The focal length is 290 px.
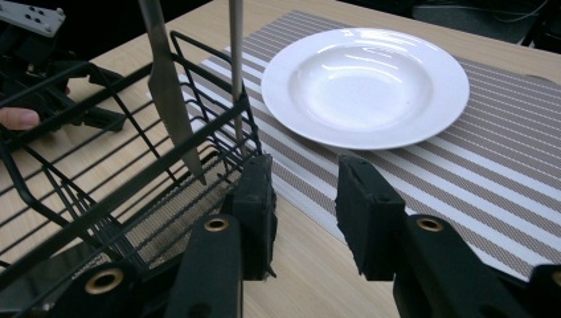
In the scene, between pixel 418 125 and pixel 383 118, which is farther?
pixel 383 118

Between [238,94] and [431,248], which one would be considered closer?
[431,248]

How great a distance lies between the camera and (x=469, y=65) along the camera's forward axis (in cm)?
35.4

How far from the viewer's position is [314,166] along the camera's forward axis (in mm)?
278

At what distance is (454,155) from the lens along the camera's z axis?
0.269m

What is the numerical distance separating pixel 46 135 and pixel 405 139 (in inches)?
16.11

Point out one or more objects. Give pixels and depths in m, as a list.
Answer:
- basket wall (132, 184): 0.098 m
- knife (168, 85): 0.190 m
- plate (364, 85): 0.338 m

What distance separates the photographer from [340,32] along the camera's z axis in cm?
37.0

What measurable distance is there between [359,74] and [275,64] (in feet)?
0.338

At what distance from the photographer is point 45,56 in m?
0.291

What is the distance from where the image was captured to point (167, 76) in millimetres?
186

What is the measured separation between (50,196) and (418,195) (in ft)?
1.165

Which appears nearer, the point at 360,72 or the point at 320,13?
the point at 360,72

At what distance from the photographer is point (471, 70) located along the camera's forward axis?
34.6 centimetres

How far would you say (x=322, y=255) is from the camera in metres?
0.222

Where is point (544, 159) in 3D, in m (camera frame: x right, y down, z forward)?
(0.237, 0.001, 0.255)

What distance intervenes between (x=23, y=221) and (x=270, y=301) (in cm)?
25.1

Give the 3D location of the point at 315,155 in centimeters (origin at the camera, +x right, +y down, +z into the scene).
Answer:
(3.5, -0.3, 28.6)
